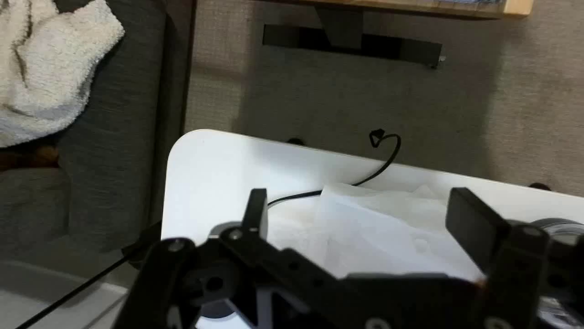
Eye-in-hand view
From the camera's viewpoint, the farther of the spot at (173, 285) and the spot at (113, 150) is the spot at (113, 150).
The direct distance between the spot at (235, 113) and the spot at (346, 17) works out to 0.66 metres.
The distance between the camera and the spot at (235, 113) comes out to 1.39 metres.
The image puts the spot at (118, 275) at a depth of 1.54 metres.
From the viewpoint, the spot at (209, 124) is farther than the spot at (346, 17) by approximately 0.54 metres.
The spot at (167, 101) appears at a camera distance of 1.25 metres.
